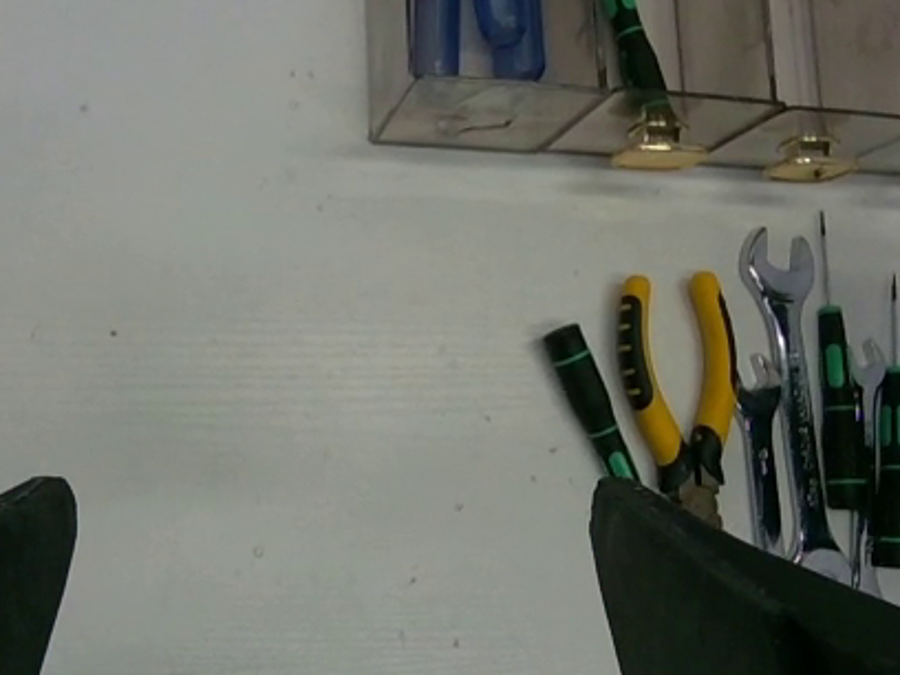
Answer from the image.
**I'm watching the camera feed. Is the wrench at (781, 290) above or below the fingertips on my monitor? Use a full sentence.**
The wrench at (781, 290) appears above the fingertips in the shot.

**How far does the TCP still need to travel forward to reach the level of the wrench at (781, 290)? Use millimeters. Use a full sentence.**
Looking down the gripper's axis, the fingertips are behind the wrench at (781, 290) by 214mm.

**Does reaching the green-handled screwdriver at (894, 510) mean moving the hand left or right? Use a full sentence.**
Measured against the claw, the green-handled screwdriver at (894, 510) lies right.

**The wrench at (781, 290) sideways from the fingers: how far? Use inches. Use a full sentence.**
The TCP must translate sideways to align with the wrench at (781, 290), by 8.0in to the right.

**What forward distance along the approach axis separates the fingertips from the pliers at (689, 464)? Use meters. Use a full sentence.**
Only counting the approach direction, the pliers at (689, 464) is forward of the fingertip plane by 0.133m.

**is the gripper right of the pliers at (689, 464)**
no

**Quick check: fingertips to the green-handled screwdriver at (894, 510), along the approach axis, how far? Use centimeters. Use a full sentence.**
For the fingertips to be even with the green-handled screwdriver at (894, 510), the arm must advance 13.1cm.

